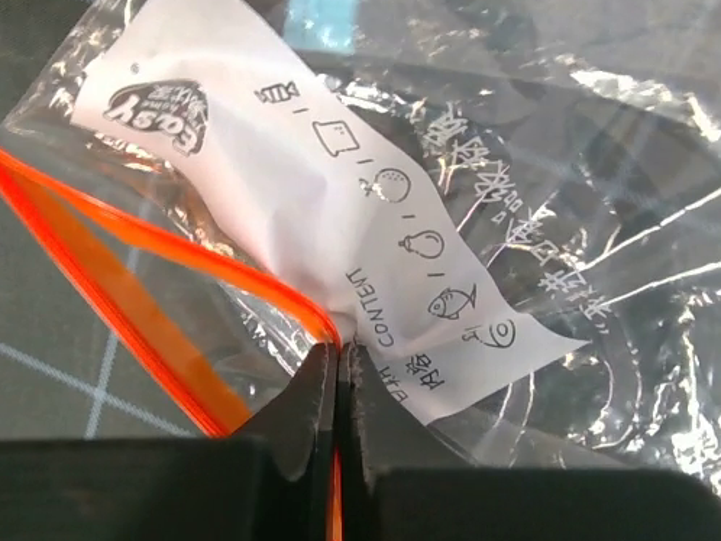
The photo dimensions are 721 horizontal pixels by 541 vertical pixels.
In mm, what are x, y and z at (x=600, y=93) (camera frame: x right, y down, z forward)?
(52, -39, 125)

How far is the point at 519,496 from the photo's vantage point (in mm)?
32

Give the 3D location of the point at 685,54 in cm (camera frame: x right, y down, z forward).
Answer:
(6.8, -4.5, 12.1)

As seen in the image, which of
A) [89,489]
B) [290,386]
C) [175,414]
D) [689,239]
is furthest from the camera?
[175,414]

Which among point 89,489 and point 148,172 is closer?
point 89,489

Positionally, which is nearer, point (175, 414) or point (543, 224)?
point (543, 224)

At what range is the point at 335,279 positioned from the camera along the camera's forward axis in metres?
0.139

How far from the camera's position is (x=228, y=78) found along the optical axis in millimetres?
132

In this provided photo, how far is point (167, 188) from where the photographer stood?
145 millimetres

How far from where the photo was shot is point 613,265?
13.3cm

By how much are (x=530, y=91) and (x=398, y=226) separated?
0.042 meters

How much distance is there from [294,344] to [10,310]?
0.299 feet

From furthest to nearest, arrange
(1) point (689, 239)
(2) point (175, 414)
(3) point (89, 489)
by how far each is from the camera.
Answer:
(2) point (175, 414) > (1) point (689, 239) > (3) point (89, 489)

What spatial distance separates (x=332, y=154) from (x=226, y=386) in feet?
0.240

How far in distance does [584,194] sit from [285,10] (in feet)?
0.264

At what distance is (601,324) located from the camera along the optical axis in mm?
136

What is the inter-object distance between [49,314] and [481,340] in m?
0.126

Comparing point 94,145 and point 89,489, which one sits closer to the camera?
point 89,489

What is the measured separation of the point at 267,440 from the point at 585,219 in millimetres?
90

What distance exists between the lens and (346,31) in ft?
0.427

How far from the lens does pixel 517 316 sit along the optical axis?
0.138m

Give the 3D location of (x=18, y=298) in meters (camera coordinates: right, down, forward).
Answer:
(-0.103, 0.009, 0.168)

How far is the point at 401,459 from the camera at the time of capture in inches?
3.02
